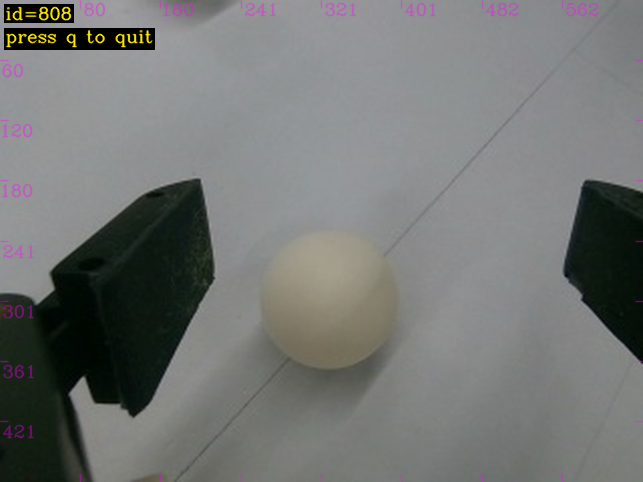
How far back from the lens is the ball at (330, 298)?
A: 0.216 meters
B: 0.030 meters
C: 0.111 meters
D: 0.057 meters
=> C
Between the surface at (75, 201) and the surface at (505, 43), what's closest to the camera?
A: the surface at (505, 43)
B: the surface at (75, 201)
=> B
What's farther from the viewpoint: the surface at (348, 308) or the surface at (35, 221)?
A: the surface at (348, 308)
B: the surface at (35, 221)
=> B
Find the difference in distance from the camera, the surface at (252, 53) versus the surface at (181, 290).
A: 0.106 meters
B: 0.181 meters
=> A
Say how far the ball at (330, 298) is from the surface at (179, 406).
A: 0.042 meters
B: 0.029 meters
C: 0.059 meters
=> C
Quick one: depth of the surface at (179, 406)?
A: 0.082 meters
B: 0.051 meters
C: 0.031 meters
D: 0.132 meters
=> D
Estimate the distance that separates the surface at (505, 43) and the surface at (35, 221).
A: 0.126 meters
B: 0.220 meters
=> B
